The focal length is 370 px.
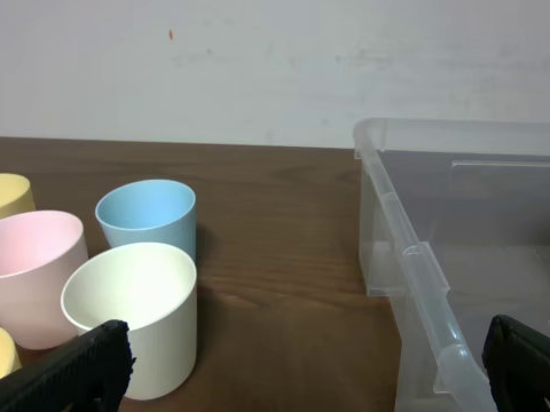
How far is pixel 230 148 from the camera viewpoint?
608 mm

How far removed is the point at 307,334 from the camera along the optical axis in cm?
29.5

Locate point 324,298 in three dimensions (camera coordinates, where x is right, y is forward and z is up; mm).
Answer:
(45, 329, -82)

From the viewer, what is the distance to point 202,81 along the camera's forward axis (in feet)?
1.825

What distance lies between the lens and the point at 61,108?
60.3 centimetres

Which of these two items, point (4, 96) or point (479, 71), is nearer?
point (479, 71)

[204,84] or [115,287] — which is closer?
[115,287]

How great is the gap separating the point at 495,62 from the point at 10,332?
617mm

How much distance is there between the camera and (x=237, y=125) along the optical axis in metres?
0.588

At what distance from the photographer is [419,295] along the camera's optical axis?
0.498 ft

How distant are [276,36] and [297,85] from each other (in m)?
0.073

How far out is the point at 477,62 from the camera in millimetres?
499

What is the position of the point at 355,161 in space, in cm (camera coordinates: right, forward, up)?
(12.4, 56.2, 6.7)

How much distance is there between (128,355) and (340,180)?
1.454ft

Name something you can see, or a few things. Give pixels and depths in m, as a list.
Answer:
- plain off-white wall (274, 57): 0.526 m

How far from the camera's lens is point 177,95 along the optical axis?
57.2 centimetres

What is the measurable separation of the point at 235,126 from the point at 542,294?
456 millimetres

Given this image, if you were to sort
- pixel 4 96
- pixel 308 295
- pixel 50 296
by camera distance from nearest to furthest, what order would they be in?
pixel 50 296 → pixel 308 295 → pixel 4 96
